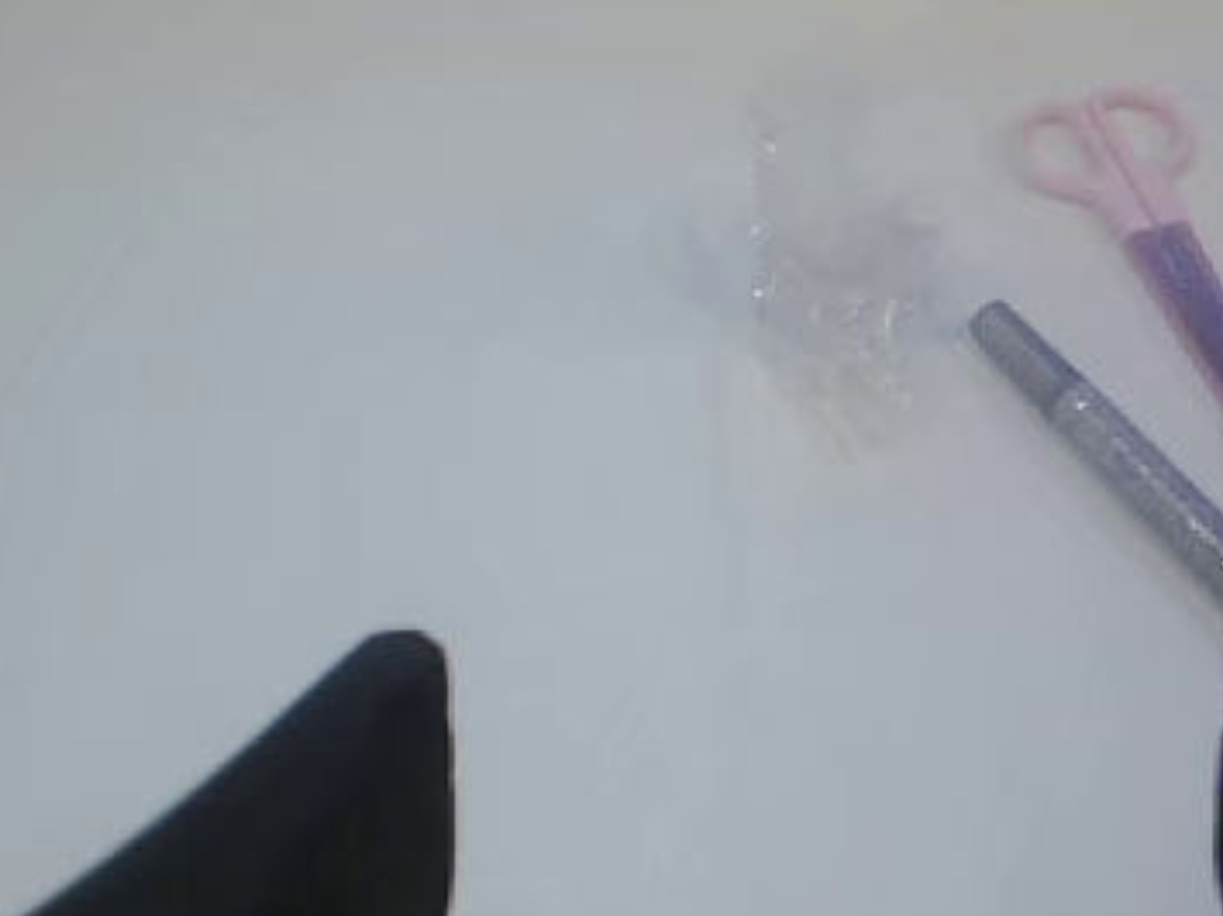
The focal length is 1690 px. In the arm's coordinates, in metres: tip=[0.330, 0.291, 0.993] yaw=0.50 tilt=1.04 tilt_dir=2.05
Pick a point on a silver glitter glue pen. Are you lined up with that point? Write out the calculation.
Silver glitter glue pen: pixel (1148, 476)
Going straight down, the gripper lands: below the image
Gap right in the image ≈ 0.087 m
Gap up in the image ≈ 0.169 m
Image right, in the arm's axes = (cos(yaw), sin(yaw)) = (cos(0.50), sin(0.50)) = (0.878, 0.479)
Image up, in the arm's axes = (-sin(yaw), cos(yaw)) = (-0.479, 0.878)
Move = gap right × image right + gap up × image up = 0.087 × (0.878, 0.479) + 0.169 × (-0.479, 0.878) = (-0.005, 0.190) m
Goal = tip + move = (0.330, 0.291) + (-0.005, 0.190) = (0.325, 0.481) m
Distance to move = √((-0.005)² + 0.190²) = 0.190 m
Lined up (within 0.02 m)? 0.190 ≥ 0.02, so no
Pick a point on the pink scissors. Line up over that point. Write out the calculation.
Pink scissors: pixel (1162, 232)
Going straight down, the gripper lands: below the image
Gap right in the image ≈ 0.101 m
Gap up in the image ≈ 0.252 m
Image right, in the arm's axes = (cos(yaw), sin(yaw)) = (cos(0.50), sin(0.50)) = (0.878, 0.479)
Image up, in the arm's axes = (-sin(yaw), cos(yaw)) = (-0.479, 0.878)
Move = gap right × image right + gap up × image up = 0.101 × (0.878, 0.479) + 0.252 × (-0.479, 0.878) = (-0.032, 0.270) m
Goal = tip + move = (0.330, 0.291) + (-0.032, 0.270) = (0.298, 0.561) m
Distance to move = √((-0.032)² + 0.270²) = 0.272 m
Lined up already (within 0.02 m)? 0.272 ≥ 0.02, so no
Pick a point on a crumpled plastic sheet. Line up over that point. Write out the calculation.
Crumpled plastic sheet: pixel (838, 263)
Going straight down, the gripper lands: below the image
Gap right in the image ≈ 0.014 m
Gap up in the image ≈ 0.244 m
Image right, in the arm's axes = (cos(yaw), sin(yaw)) = (cos(0.50), sin(0.50)) = (0.878, 0.479)
Image up, in the arm's axes = (-sin(yaw), cos(yaw)) = (-0.479, 0.878)
Move = gap right × image right + gap up × image up = 0.014 × (0.878, 0.479) + 0.244 × (-0.479, 0.878) = (-0.105, 0.221) m
Goal = tip + move = (0.330, 0.291) + (-0.105, 0.221) = (0.225, 0.512) m
Distance to move = √((-0.105)² + 0.221²) = 0.245 m
Lined up already (within 0.02 m)? 0.245 ≥ 0.02, so no
